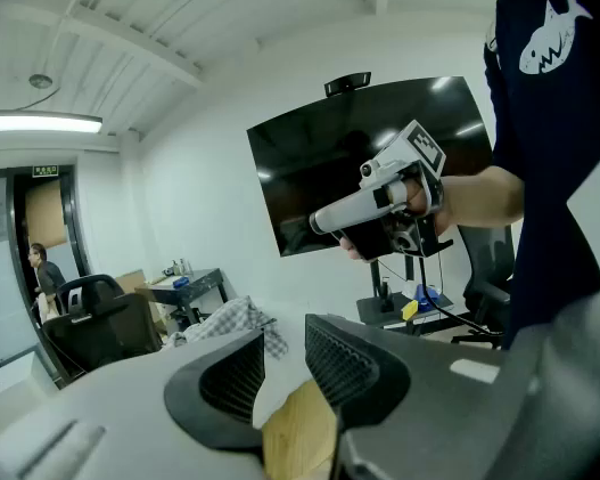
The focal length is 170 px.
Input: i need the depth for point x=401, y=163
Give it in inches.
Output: Approx. 6.6 in
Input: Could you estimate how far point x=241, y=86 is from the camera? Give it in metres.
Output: Approx. 1.182 m
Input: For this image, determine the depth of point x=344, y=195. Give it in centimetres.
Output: Approx. 74.8 cm
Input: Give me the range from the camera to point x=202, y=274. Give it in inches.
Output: Approx. 57.7 in
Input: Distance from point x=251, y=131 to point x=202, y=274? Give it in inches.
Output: Approx. 51.9 in
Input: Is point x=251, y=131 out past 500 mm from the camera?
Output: Yes
